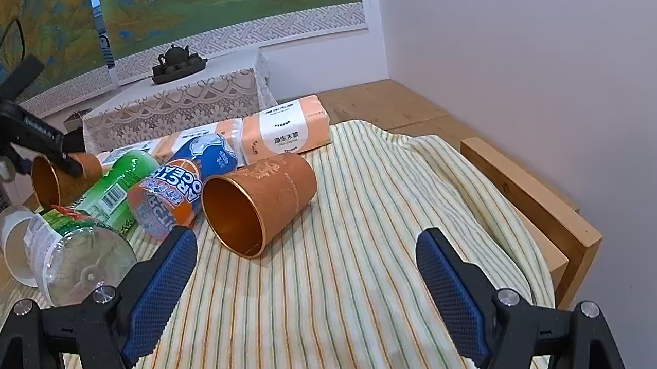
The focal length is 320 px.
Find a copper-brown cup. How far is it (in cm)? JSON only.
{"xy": [270, 185], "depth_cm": 24.0}
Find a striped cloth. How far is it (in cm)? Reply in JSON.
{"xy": [319, 345], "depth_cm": 16.1}
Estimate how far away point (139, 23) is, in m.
1.512
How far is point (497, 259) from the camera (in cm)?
19.7
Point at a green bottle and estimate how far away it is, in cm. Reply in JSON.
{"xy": [104, 199], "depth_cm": 27.2}
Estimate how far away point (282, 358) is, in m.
0.157
